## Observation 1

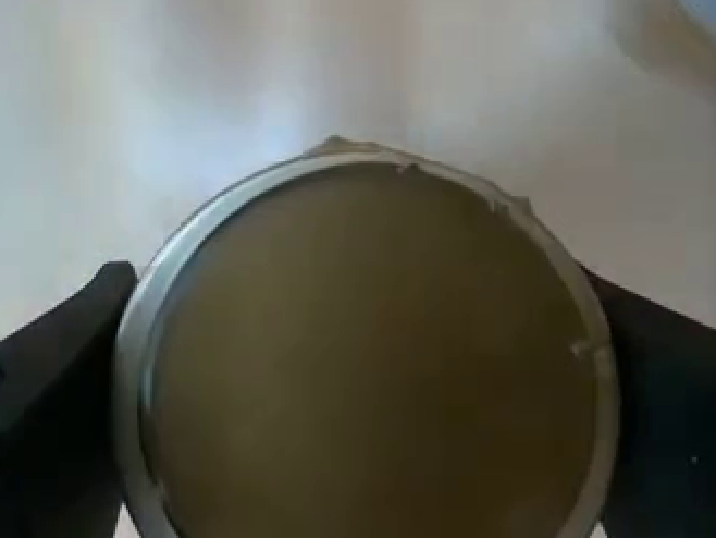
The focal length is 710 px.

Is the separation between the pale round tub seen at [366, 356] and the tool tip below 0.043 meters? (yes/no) yes
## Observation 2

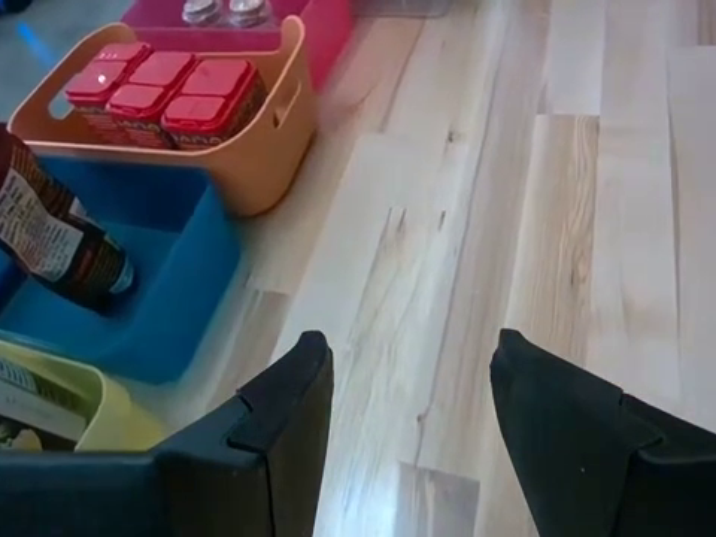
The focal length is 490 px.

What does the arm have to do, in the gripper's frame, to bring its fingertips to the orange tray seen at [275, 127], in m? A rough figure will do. 0.07 meters left, 0.04 meters up, 0.25 meters forward
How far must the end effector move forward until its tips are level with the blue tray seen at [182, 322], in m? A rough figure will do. 0.16 meters
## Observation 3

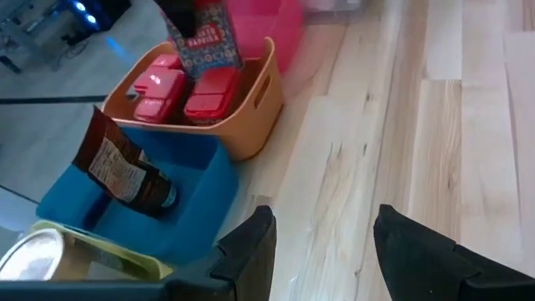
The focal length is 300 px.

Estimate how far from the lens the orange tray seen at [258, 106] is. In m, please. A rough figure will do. 0.34 meters
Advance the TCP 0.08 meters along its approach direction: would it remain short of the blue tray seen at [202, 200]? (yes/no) yes
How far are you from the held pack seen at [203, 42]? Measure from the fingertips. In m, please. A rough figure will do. 0.29 meters
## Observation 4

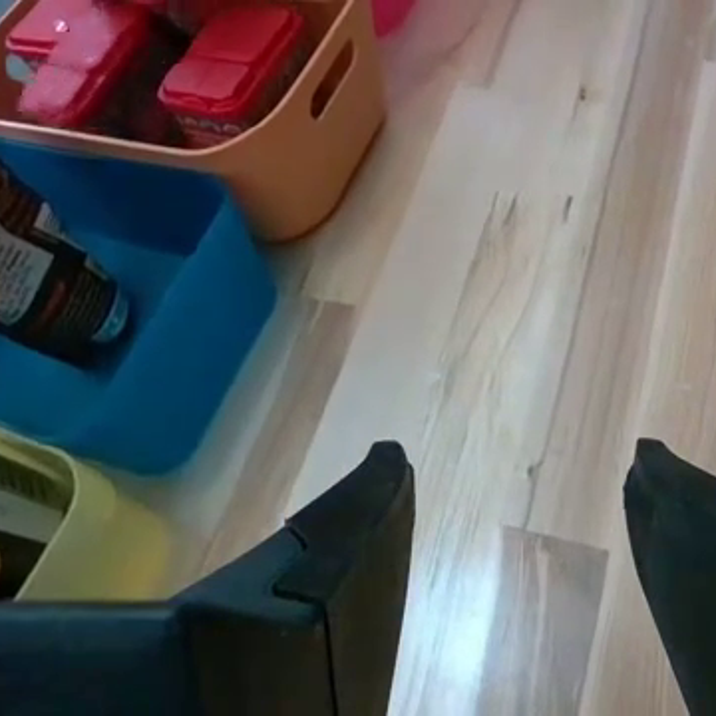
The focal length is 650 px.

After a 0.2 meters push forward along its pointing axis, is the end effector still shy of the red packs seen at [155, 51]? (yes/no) yes
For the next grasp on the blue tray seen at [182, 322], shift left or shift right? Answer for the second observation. left
